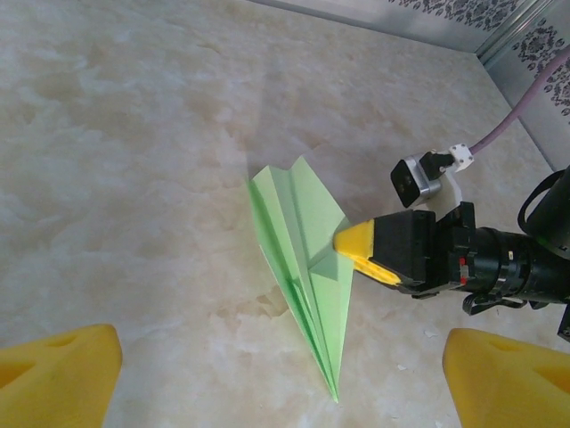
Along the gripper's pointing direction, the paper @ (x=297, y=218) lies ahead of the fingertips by 9 inches.
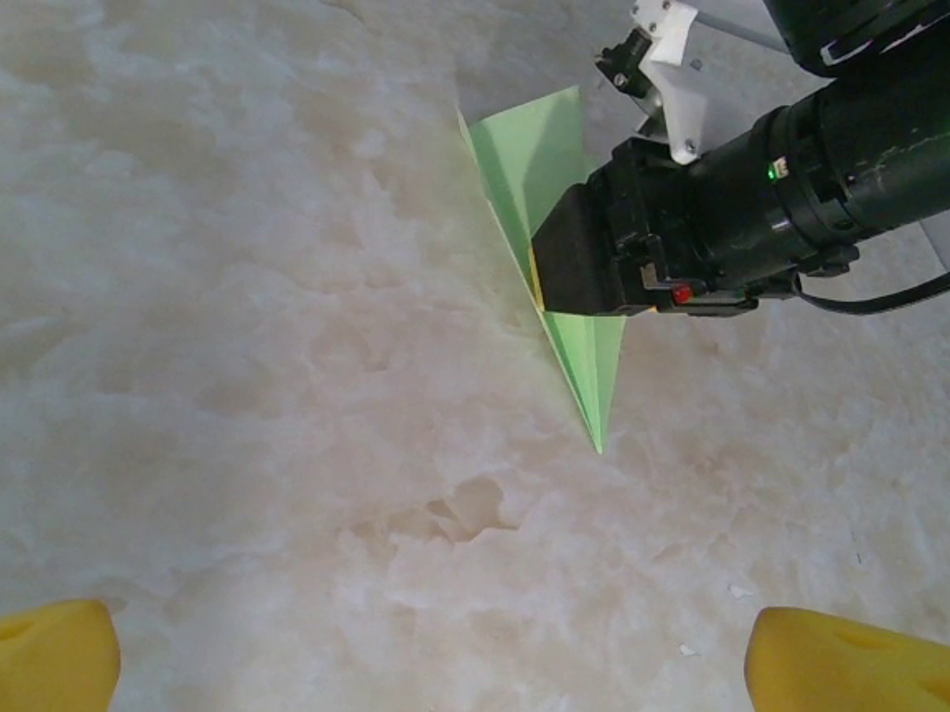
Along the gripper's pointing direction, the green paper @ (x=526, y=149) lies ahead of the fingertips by 12 inches.
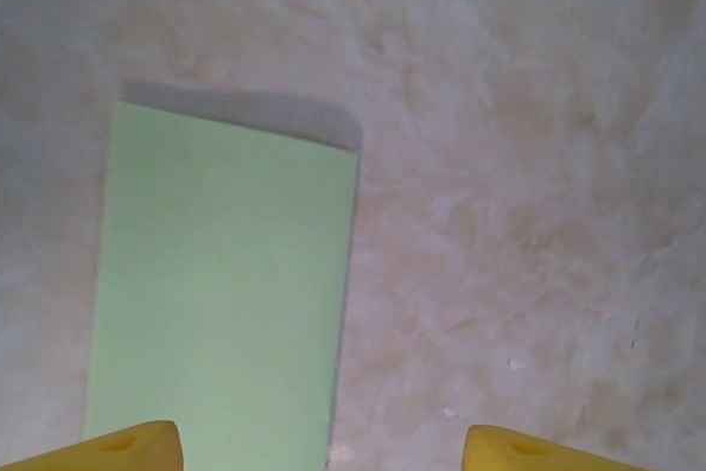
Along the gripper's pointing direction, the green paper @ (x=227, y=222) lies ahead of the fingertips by 4 inches.
